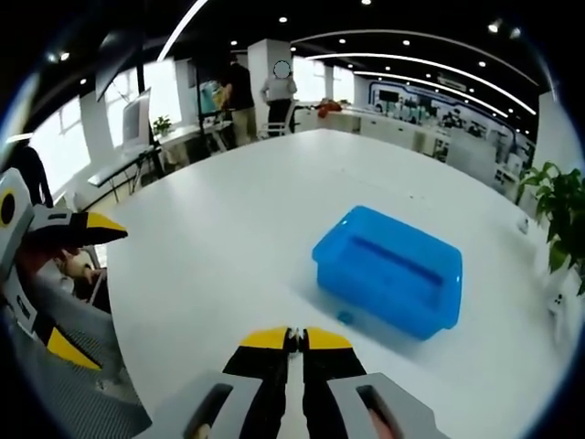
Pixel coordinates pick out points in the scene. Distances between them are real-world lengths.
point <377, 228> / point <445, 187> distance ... 43.2cm
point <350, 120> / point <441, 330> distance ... 342.3cm
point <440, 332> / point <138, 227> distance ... 56.1cm
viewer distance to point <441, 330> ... 15.8cm
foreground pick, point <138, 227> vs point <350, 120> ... Point <138, 227>
